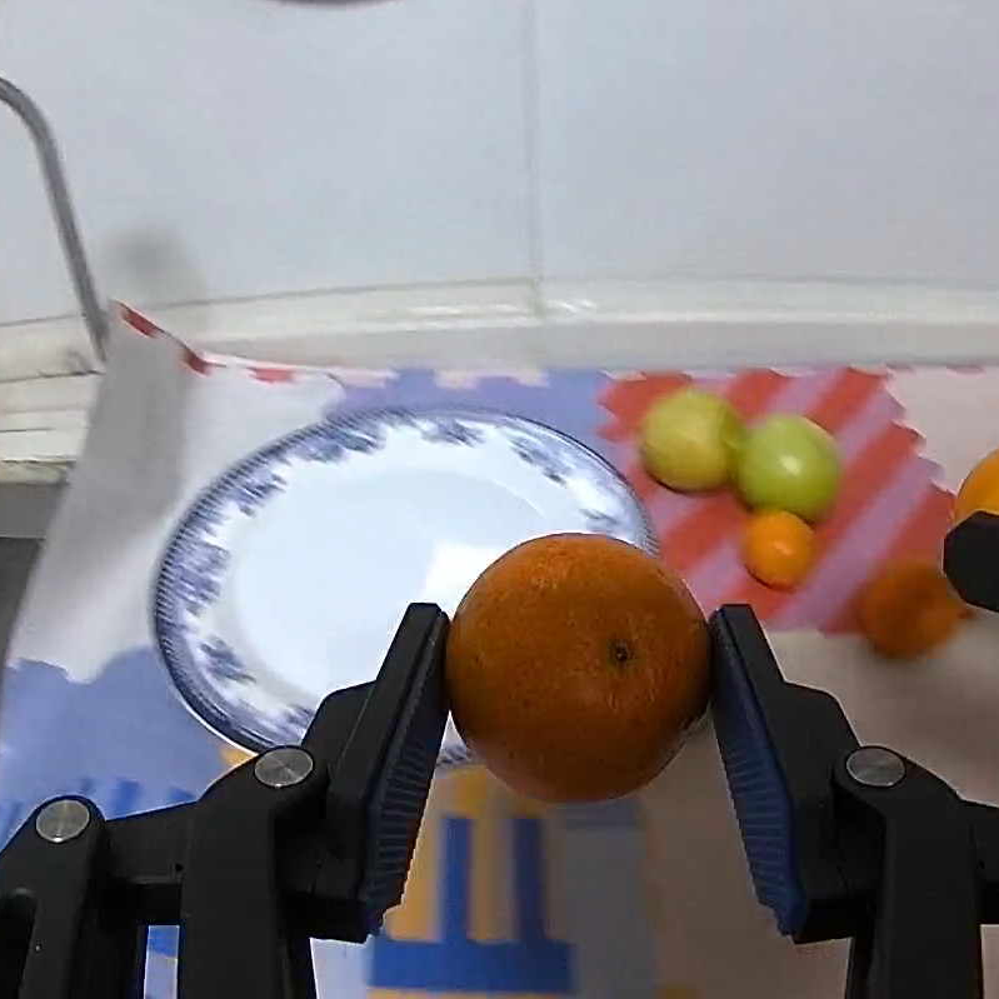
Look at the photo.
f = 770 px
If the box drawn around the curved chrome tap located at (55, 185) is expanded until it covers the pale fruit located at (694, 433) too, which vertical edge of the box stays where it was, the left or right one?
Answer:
Left
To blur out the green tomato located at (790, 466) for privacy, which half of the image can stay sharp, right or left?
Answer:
Left
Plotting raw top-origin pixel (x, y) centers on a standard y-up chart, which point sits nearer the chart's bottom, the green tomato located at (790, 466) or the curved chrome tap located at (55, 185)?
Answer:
The curved chrome tap
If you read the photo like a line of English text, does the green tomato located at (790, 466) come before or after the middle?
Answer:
After
